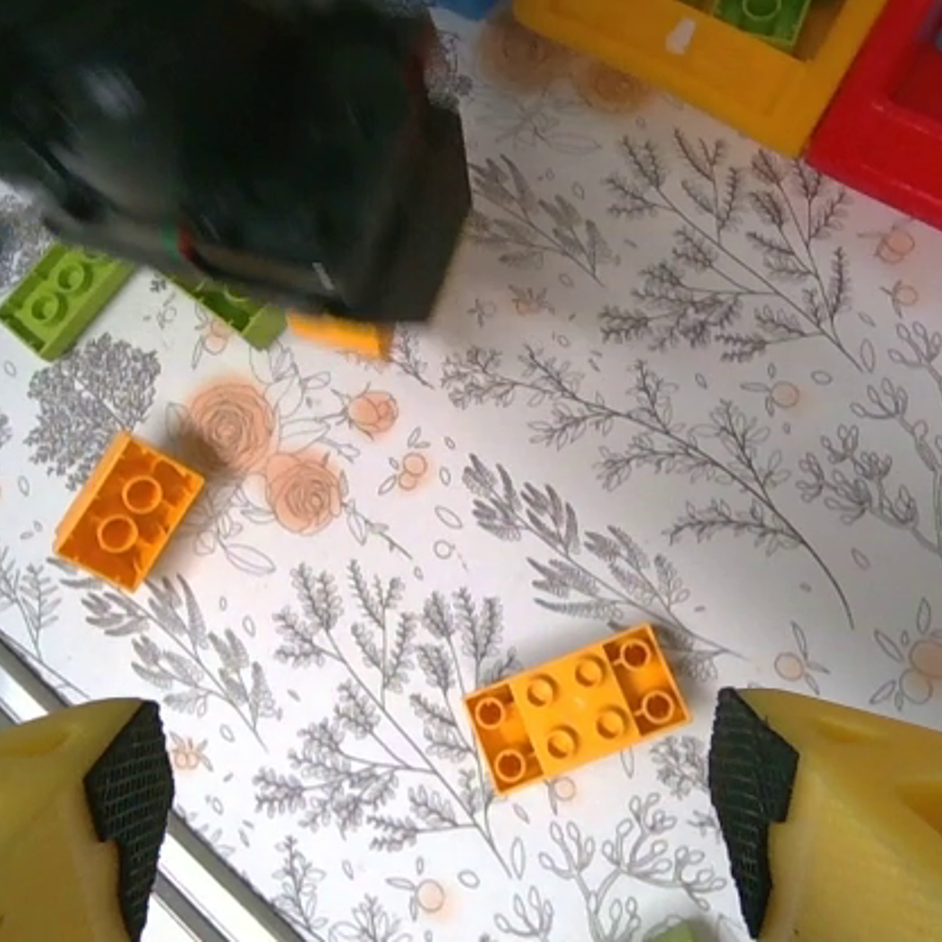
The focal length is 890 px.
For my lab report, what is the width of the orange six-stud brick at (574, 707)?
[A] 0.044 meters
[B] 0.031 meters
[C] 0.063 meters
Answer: B
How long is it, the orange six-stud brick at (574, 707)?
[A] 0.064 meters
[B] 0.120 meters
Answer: A
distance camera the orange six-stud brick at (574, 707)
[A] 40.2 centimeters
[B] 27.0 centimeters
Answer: B
